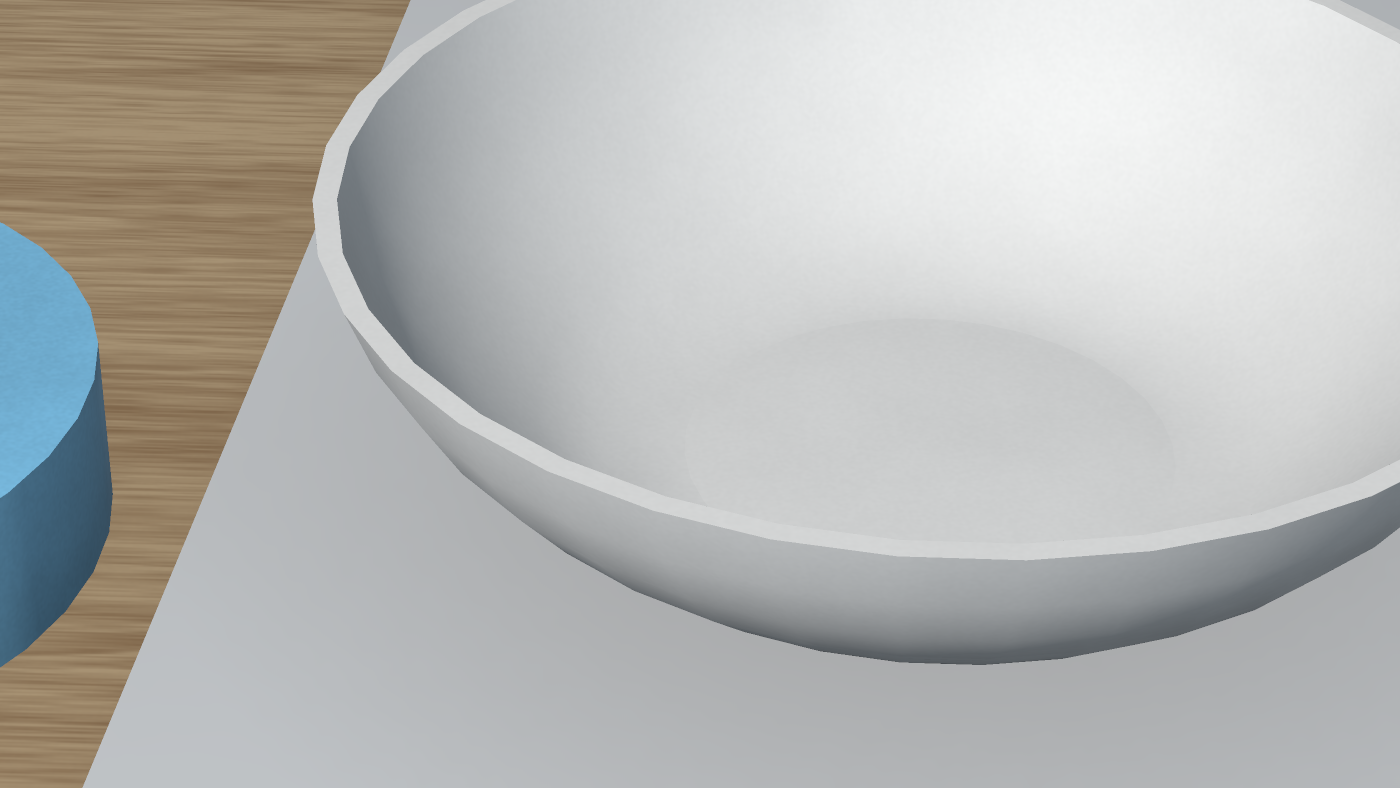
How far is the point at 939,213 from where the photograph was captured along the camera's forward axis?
49.4 cm

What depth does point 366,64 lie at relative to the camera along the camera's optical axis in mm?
572

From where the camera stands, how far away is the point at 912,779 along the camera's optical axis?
406 millimetres

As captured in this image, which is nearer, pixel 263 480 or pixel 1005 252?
pixel 263 480

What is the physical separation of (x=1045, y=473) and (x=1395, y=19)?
6.02 inches

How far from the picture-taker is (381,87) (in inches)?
17.91

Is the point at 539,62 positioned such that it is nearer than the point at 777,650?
No

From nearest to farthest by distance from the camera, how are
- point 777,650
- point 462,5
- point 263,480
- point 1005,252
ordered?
point 777,650 → point 263,480 → point 1005,252 → point 462,5

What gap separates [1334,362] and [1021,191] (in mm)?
58

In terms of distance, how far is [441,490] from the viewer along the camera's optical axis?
45.3 centimetres

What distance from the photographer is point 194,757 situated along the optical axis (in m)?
0.408

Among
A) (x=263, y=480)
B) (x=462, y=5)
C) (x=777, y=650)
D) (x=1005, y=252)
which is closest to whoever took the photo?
(x=777, y=650)

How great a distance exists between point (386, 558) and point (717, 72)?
3.73 inches

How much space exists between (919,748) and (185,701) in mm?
87

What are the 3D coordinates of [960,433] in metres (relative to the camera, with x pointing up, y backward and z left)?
(-0.005, -0.459, -0.034)

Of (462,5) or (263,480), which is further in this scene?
(462,5)

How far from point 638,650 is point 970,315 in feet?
0.276

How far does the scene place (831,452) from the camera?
0.455 metres

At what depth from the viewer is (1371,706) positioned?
41.8 centimetres

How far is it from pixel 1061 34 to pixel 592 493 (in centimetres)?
14.6

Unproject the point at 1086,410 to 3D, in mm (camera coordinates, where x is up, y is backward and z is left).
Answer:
(-2, -464, -51)

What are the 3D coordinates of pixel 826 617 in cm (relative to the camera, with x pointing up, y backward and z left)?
(-2.5, -38.5, -1.4)

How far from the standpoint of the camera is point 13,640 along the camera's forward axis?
0.438 meters
